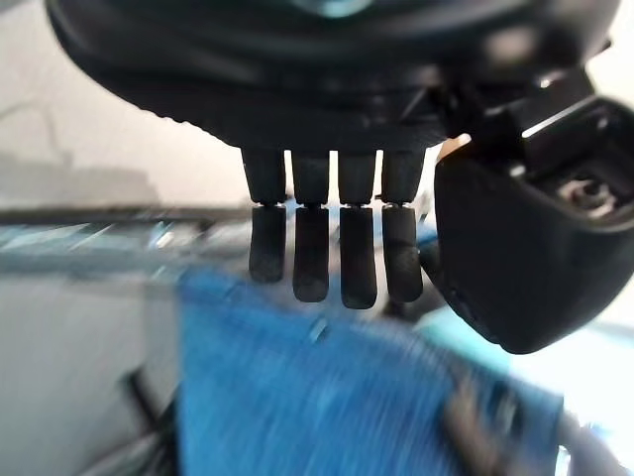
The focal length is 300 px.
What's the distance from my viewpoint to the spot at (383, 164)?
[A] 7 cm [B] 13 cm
B
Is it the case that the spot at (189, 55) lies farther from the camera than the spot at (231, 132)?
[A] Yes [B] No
B
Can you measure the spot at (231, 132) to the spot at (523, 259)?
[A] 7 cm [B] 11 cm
A
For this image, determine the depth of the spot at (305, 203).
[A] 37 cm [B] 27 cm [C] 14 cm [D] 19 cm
C
